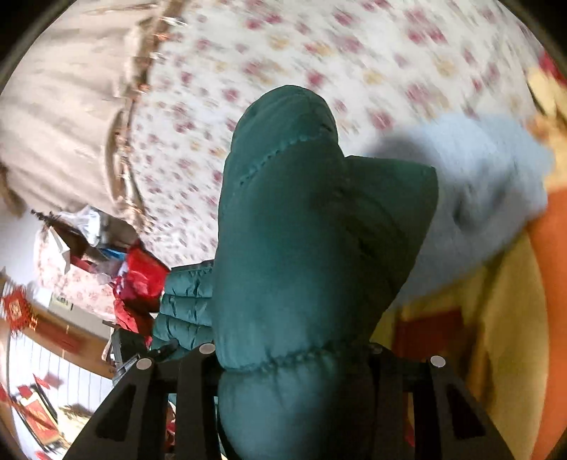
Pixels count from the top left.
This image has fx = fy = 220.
distance camera to the point at (x=123, y=296): 69.8 centimeters
distance camera to the point at (x=243, y=211): 9.5 centimeters
closer to camera (the point at (x=347, y=431) vs the point at (x=121, y=111)): The point at (x=347, y=431)
deeper object, the point at (x=468, y=190) vs the point at (x=260, y=155): The point at (x=468, y=190)
distance from camera to the point at (x=165, y=128): 36.6 centimeters
Distance (the point at (x=468, y=190), the point at (x=347, y=431)): 20.5 centimeters
